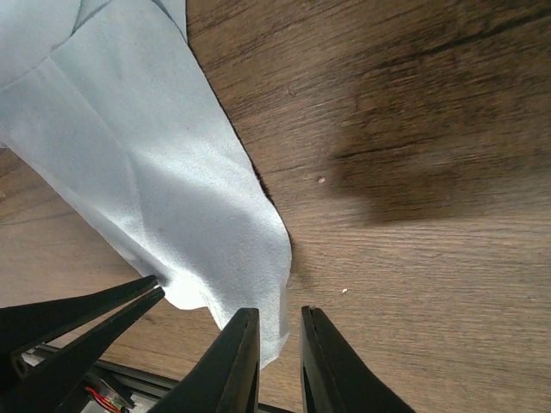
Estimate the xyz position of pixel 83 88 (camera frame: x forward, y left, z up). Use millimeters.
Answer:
(122, 70, 43)

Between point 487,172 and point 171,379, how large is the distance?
311 millimetres

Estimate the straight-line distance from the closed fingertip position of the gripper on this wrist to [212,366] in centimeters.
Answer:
3.5

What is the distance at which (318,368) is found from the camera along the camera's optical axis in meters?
0.066

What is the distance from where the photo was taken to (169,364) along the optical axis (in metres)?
0.277

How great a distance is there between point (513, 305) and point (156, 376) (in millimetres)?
314

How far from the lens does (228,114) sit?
10.2 cm

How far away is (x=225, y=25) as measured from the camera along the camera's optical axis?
0.086m

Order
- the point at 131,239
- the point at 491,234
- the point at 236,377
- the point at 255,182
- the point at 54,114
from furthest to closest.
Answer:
the point at 131,239 → the point at 54,114 → the point at 255,182 → the point at 491,234 → the point at 236,377

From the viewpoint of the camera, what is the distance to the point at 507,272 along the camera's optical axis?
0.310ft

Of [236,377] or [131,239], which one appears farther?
[131,239]

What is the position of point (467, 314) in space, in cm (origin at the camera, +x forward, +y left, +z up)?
(11.0, -6.4, -3.6)

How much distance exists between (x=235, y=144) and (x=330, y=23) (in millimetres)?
46

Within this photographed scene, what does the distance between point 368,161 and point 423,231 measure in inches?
1.08

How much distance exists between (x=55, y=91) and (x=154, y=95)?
1.98 inches

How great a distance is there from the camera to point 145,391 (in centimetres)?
36.6

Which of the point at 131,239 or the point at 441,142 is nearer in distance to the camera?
the point at 441,142

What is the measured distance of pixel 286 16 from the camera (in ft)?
0.258

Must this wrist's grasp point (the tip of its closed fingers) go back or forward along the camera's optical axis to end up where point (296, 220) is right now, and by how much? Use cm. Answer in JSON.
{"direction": "forward", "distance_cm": 2.2}

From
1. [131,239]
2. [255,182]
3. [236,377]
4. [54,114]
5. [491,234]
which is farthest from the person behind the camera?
[131,239]

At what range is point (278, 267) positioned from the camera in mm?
127

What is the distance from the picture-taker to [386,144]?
87 mm

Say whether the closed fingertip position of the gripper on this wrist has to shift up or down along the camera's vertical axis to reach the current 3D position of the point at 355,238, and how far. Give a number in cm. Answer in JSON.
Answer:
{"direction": "up", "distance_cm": 2.4}

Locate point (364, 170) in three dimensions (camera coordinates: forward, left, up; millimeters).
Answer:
(95, -26, 10)

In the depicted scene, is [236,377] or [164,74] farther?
[164,74]

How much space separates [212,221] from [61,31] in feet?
0.267

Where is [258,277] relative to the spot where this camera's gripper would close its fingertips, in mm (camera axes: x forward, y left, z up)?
(33, 7, 7)
